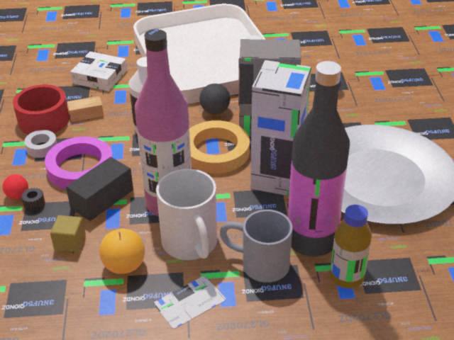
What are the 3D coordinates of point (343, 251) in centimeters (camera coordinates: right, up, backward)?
(15.6, -11.0, -96.2)

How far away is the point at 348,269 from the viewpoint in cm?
97.9

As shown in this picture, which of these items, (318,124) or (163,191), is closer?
(318,124)

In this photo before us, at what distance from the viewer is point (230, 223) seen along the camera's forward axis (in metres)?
1.01

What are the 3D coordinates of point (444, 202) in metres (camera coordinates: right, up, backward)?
(0.337, -0.051, -1.112)

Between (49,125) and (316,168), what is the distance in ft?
1.79

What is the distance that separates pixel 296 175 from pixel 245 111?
0.947 feet

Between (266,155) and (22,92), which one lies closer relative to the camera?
(266,155)

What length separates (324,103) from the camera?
2.954 ft

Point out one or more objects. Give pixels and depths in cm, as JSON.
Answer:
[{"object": "gear", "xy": [33, 199], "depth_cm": 111.9}, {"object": "bottle", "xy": [351, 248], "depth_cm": 95.2}]

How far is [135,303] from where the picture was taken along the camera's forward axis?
98.8 cm

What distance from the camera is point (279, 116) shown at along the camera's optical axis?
41.53 inches

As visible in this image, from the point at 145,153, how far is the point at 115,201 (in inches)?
5.30

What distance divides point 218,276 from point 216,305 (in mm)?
52

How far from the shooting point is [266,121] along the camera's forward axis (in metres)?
1.07

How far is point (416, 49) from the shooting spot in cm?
148.5

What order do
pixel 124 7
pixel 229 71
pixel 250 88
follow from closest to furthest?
pixel 250 88, pixel 229 71, pixel 124 7

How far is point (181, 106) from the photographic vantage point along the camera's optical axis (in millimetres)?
1004
